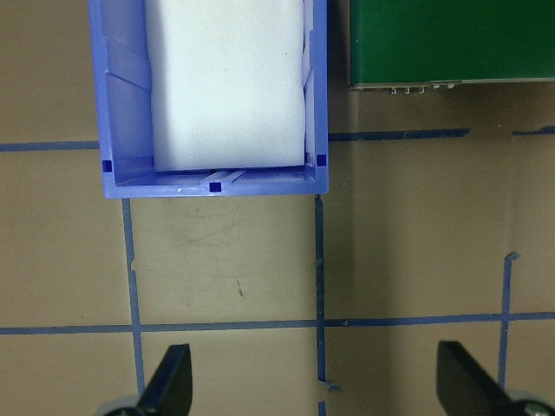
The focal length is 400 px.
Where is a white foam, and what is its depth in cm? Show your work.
Location: (226, 56)
Opposite edges: (152, 85), (300, 83)
Size in pixels = sqrt((300 - 152)^2 + (85 - 83)^2) = 148 px
Real size: about 15.4 cm
Depth = focal length * real size / size in pixels = 400 * 15.4 / 148 = 41.6 cm
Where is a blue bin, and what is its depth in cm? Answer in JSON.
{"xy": [130, 35], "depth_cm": 38.0}
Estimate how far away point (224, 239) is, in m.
0.487
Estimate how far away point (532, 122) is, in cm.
46.3
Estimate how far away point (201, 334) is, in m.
0.507
